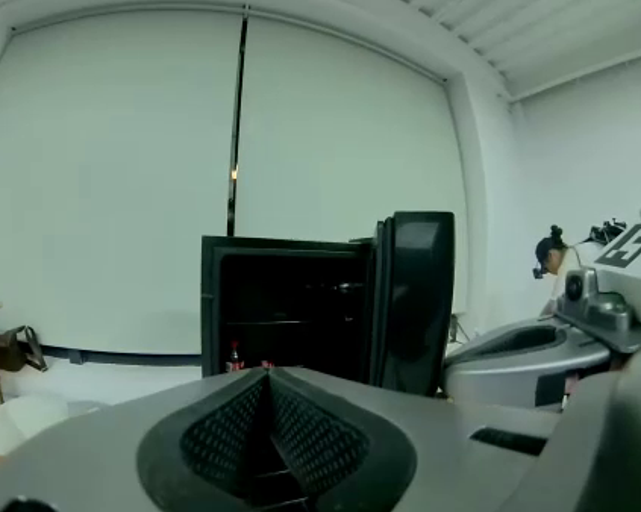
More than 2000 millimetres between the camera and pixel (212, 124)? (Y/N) N.
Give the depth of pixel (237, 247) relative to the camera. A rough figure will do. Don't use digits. Three hundred seventy-four millimetres.
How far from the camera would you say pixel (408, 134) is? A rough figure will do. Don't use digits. One thousand five hundred twenty-eight millimetres.
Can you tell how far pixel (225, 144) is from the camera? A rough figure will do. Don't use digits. Nine hundred ninety-four millimetres.
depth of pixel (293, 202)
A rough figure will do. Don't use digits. One thousand one hundred sixty-eight millimetres.
